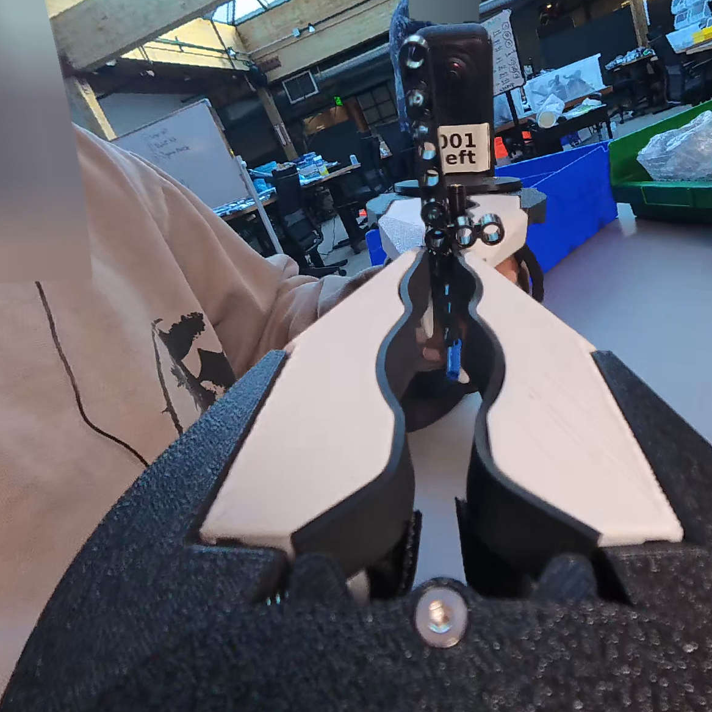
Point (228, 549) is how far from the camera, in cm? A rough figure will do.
7 centimeters, roughly.
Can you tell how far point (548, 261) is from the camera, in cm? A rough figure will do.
53 centimeters.
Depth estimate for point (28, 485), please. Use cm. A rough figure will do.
Looks like 25 centimeters.
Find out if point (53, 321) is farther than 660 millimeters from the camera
no
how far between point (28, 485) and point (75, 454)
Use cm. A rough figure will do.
It's about 2 centimeters.
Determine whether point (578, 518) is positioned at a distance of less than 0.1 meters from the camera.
yes
